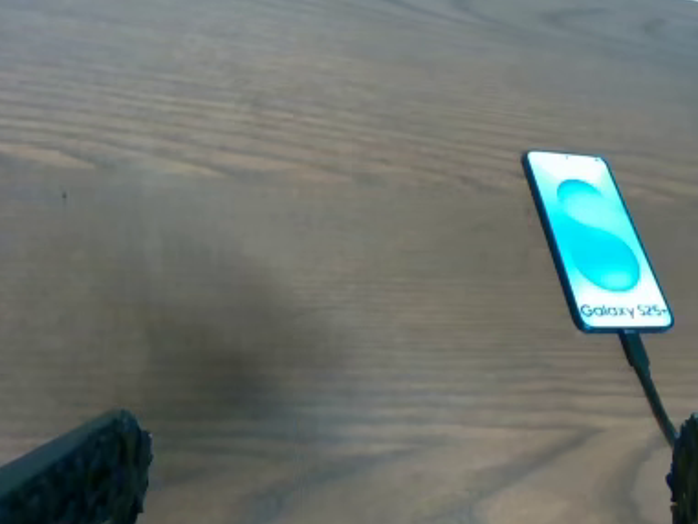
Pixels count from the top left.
The camera depth at the point at (356, 372) is 32.6 centimeters.
Measured in 3D, the distance from the point at (572, 312) to the point at (365, 407) is 15.6 centimeters.
The direct distance between the point at (39, 352) and the point at (356, 372) works out to 15.3 centimeters.
Relative to the camera, the point at (365, 407) sits at a depth of 31.7 centimeters.
In camera coordinates, the point at (347, 8) has a depth of 51.7 centimeters.
